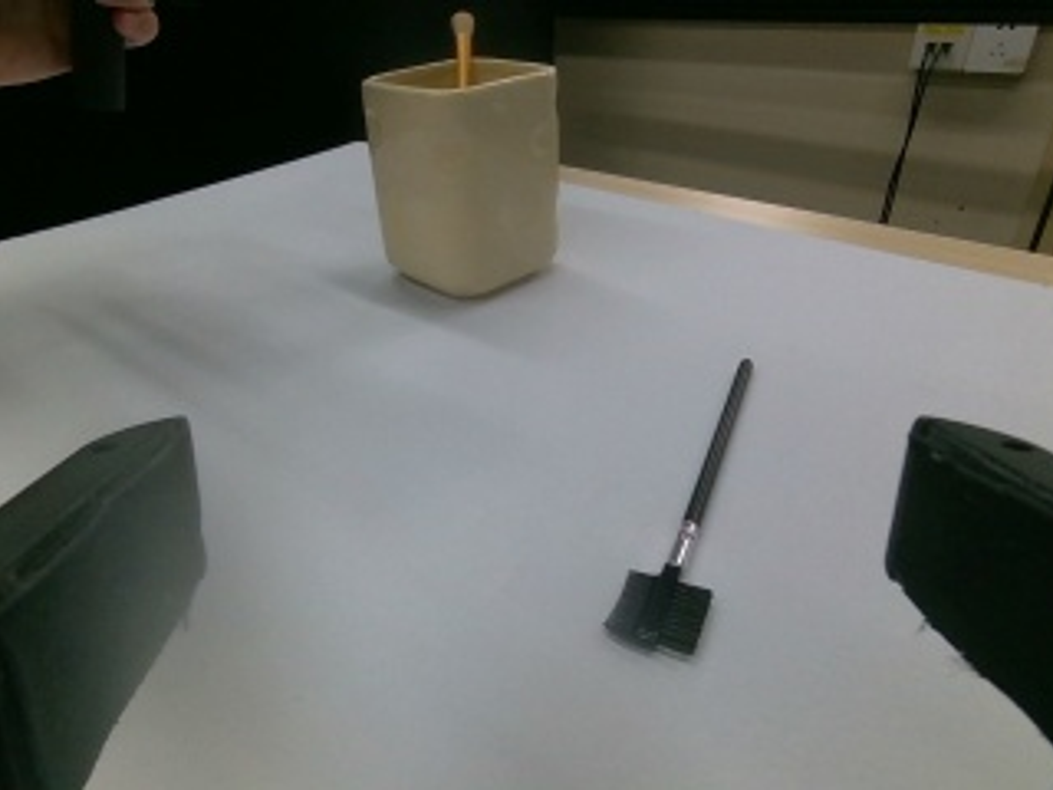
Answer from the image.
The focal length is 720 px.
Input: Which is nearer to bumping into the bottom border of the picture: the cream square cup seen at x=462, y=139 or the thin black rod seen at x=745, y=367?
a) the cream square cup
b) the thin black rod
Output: b) the thin black rod
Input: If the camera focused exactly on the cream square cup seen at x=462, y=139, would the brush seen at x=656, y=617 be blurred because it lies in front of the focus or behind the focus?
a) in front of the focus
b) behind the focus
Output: a) in front of the focus
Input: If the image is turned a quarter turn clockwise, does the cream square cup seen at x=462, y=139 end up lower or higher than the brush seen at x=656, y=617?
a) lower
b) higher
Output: b) higher
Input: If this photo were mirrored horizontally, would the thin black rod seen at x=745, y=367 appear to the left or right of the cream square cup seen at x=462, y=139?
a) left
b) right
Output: a) left
